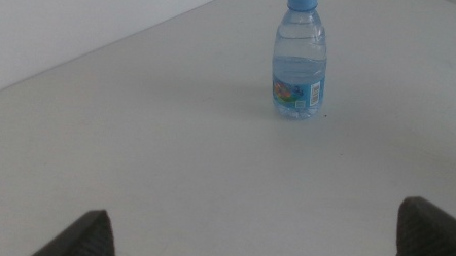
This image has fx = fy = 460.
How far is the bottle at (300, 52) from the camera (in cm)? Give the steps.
Actual size ≈ 5.8 cm
Endpoints: (274, 52), (325, 52)
Size in the image = 325 − 274 = 51 px
Depth = focal length × actual size / size in the image = 460 × 5.8 / 51 = 52.3 cm
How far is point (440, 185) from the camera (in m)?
0.493
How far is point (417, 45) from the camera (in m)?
0.688
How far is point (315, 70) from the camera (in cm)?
52.8
